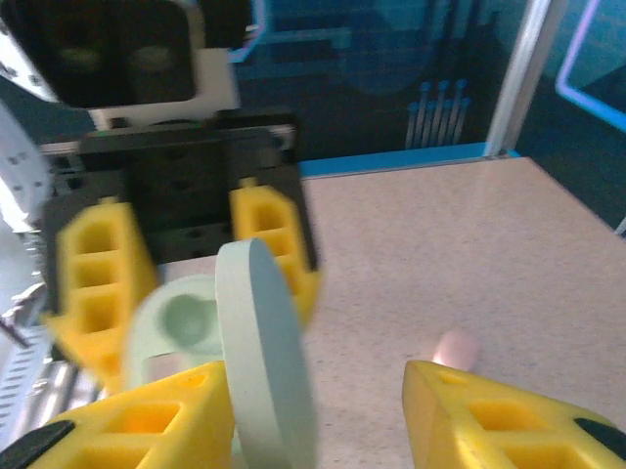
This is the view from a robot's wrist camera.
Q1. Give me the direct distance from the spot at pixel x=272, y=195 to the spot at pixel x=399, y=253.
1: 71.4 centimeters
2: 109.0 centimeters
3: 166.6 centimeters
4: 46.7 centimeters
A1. 4

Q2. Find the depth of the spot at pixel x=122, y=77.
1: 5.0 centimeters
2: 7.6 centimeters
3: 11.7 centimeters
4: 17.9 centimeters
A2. 3

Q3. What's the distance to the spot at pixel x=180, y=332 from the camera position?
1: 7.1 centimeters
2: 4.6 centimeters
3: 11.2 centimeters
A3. 3

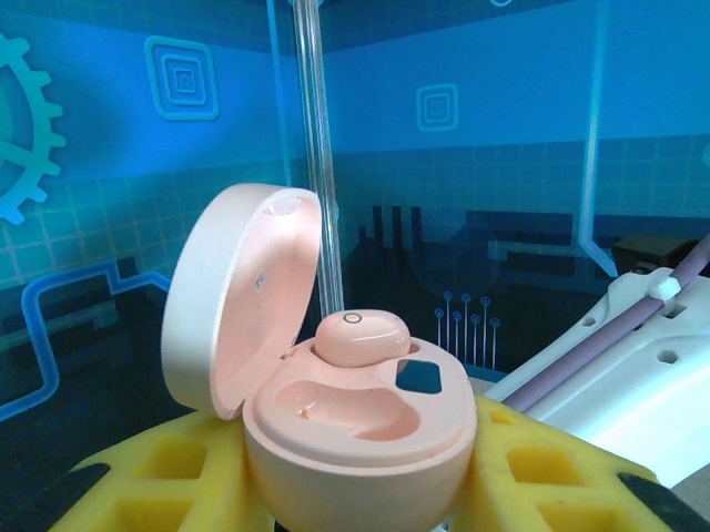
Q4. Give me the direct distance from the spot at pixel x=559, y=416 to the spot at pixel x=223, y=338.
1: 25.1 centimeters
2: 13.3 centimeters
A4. 2

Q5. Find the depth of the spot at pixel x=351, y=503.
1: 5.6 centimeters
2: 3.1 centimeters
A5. 1

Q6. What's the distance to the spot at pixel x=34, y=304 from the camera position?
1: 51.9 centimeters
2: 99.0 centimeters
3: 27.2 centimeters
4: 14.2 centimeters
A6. 1

